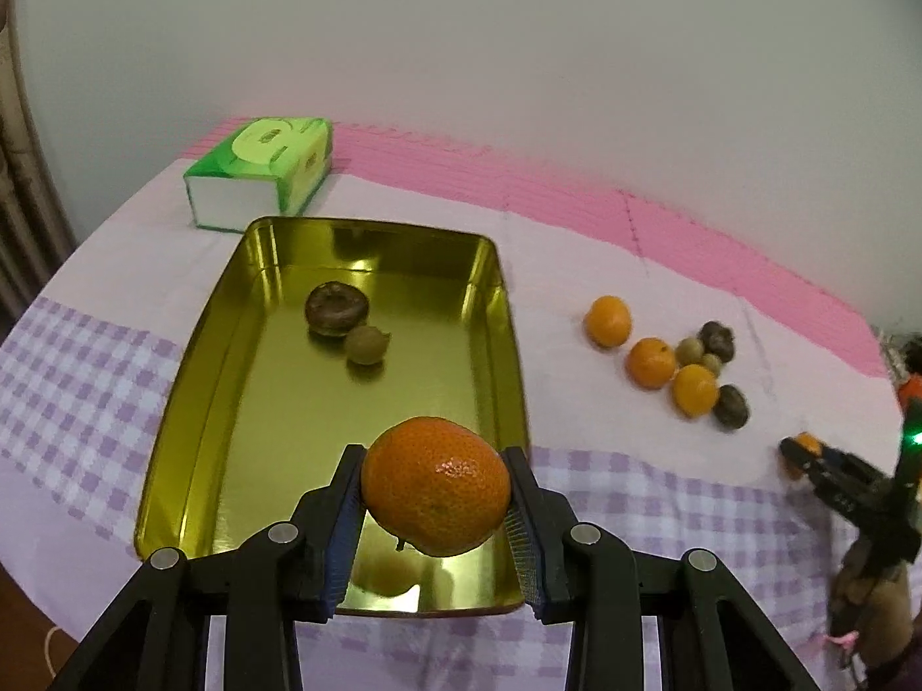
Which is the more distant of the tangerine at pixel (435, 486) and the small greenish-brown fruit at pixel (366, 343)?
small greenish-brown fruit

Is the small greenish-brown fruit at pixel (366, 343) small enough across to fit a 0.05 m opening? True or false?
true

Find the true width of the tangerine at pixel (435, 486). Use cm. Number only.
3.9

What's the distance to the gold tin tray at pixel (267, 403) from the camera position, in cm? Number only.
23.1

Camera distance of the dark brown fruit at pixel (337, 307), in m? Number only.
0.254

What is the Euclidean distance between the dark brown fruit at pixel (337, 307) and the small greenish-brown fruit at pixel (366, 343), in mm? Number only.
33

